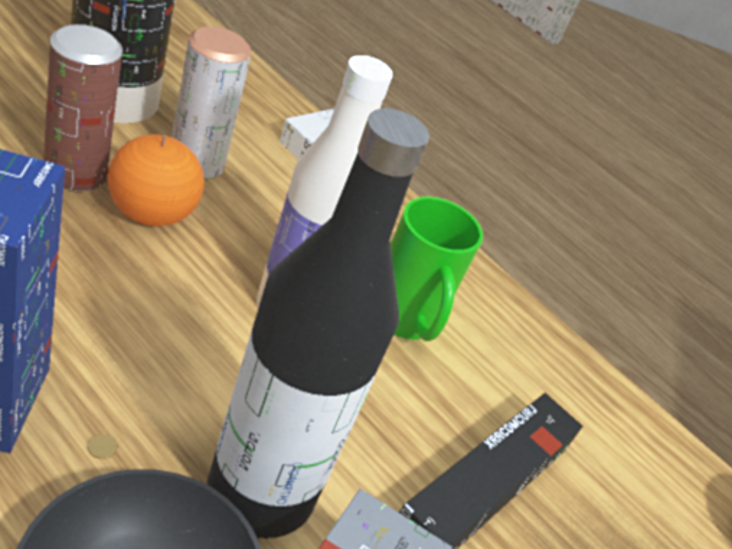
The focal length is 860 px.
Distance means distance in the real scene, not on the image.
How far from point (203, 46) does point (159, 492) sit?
0.377m

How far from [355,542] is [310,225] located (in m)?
0.240

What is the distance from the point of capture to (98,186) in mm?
759

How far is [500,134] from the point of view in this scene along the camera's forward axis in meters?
2.379

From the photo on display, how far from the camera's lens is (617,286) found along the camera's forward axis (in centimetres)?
201.5

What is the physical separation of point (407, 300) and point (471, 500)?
0.612ft

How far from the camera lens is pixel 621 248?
2139 millimetres

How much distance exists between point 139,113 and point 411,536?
524 millimetres

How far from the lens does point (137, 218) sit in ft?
2.368

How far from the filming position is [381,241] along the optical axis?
42.7cm

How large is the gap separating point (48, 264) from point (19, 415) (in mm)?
105

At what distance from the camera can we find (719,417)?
1.777m

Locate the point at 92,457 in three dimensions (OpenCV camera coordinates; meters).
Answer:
(-0.180, 0.121, 0.571)

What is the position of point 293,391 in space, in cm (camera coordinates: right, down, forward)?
(-3.9, 6.3, 46.6)

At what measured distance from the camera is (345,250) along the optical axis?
0.427 meters

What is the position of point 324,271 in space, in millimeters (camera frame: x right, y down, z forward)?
(-21, -1, 433)

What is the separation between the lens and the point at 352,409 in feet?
1.615
